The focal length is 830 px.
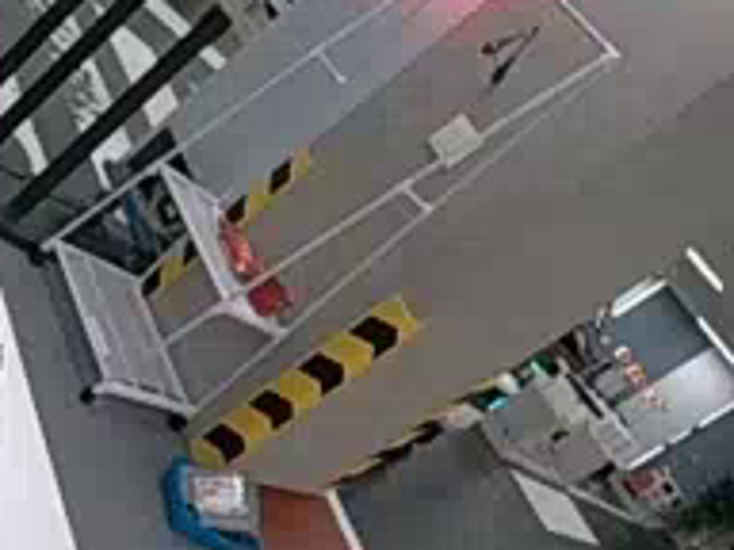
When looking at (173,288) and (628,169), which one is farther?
(173,288)

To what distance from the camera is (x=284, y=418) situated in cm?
243.4

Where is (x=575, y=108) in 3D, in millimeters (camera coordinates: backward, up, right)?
(-2296, 431, 537)

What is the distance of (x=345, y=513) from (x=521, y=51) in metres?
1.854

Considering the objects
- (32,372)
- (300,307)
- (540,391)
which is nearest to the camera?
(32,372)

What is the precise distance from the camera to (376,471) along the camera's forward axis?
3889 mm

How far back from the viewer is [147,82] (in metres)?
2.375

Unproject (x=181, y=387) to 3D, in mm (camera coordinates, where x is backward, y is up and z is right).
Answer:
(-2534, -354, -583)

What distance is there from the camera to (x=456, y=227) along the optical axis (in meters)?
2.338

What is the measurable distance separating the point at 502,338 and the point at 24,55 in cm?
165.3

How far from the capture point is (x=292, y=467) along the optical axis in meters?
2.761

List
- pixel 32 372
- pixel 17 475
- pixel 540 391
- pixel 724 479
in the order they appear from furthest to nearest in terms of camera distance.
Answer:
pixel 724 479 → pixel 540 391 → pixel 32 372 → pixel 17 475

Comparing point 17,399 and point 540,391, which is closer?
point 17,399

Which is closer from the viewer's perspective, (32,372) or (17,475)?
(17,475)

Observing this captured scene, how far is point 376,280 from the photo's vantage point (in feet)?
7.872

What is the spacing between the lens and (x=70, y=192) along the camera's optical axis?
9.532 feet

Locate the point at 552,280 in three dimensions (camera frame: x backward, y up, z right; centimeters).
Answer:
(-254.9, -2.3, 54.1)

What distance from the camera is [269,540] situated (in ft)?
8.452

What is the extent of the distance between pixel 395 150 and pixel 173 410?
1.017 m

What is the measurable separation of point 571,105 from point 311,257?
832mm

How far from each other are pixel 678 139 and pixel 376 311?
895 mm

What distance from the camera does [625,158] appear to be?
2201mm

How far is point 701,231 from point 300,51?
1423 millimetres
